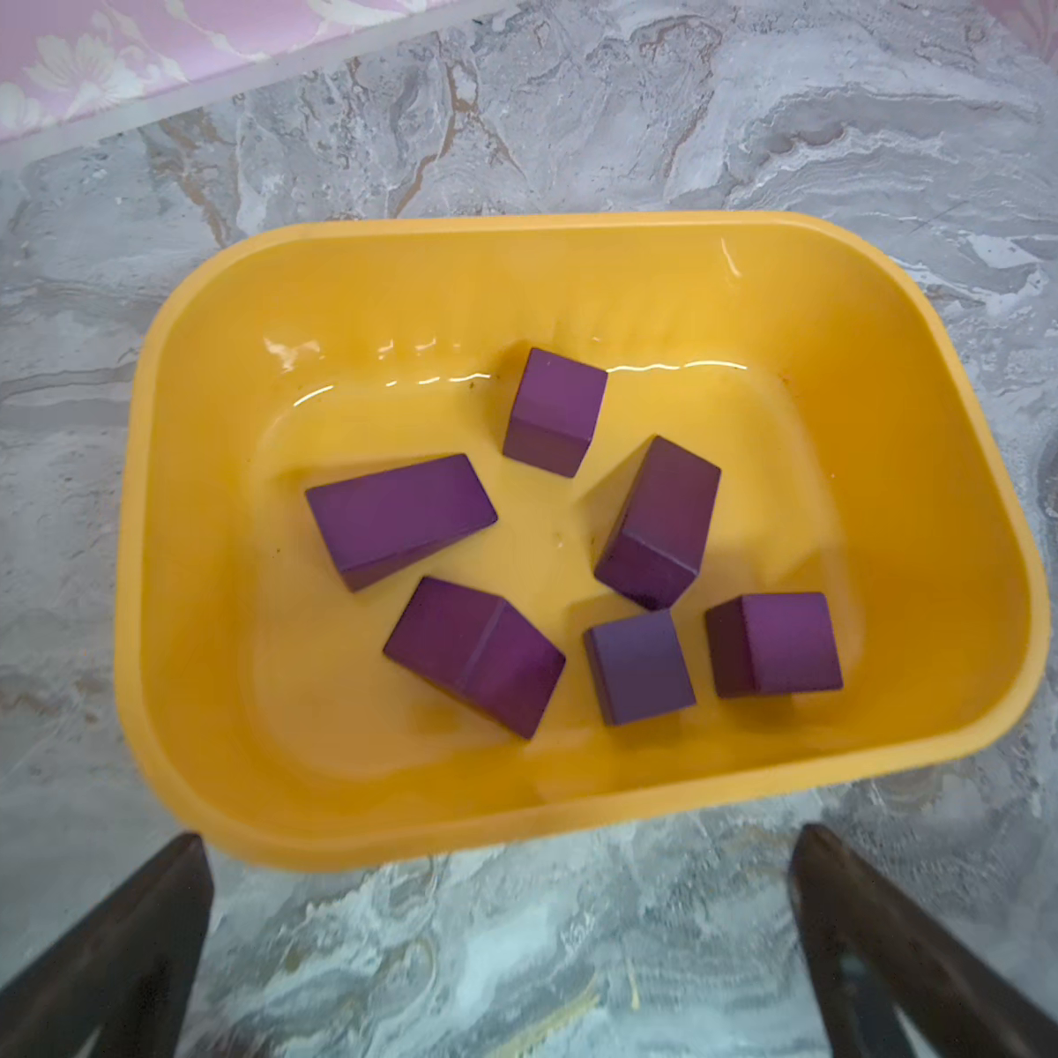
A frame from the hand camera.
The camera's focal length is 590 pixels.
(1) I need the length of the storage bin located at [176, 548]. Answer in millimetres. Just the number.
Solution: 245
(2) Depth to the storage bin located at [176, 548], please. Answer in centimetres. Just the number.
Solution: 15.9
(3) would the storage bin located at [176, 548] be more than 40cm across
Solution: no
